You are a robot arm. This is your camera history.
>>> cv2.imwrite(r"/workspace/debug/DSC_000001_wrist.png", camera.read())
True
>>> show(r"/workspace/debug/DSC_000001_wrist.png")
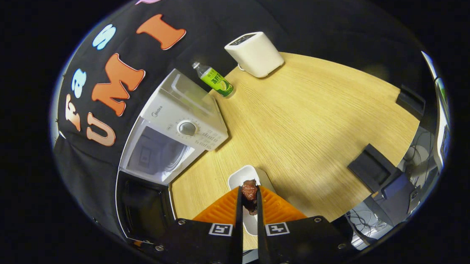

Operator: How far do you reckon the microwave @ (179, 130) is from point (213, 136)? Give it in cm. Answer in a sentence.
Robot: My estimate is 8.6 cm.
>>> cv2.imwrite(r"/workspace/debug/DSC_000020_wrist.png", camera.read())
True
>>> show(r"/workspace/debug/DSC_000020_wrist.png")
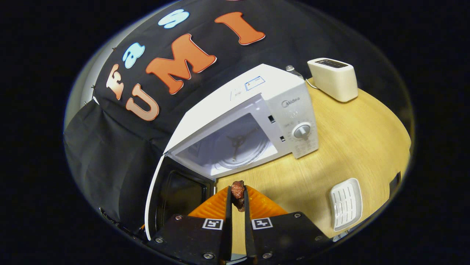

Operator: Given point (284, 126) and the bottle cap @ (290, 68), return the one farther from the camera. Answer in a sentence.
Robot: The bottle cap @ (290, 68) lies farther out.
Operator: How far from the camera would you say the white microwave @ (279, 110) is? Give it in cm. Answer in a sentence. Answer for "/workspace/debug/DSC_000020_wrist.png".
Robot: Its depth is about 18.0 cm.
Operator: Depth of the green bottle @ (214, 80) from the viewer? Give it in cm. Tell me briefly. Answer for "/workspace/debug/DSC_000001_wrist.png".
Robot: 44.7 cm, roughly.
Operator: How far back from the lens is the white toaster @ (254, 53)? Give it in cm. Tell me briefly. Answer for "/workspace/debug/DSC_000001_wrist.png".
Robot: 33.2 cm or so.
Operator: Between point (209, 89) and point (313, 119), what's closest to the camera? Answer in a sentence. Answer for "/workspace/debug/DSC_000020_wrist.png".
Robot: Point (313, 119) is closer to the camera.
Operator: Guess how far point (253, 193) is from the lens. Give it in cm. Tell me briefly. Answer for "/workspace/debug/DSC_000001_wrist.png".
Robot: Roughly 12.2 cm from the viewpoint.
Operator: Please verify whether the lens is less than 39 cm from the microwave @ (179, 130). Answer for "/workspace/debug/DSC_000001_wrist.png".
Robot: yes
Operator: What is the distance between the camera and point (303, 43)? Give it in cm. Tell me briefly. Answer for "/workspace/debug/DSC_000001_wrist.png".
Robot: Looks like 56.3 cm.
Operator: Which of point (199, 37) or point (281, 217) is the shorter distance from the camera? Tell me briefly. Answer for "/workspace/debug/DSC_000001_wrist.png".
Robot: Looks like point (281, 217).
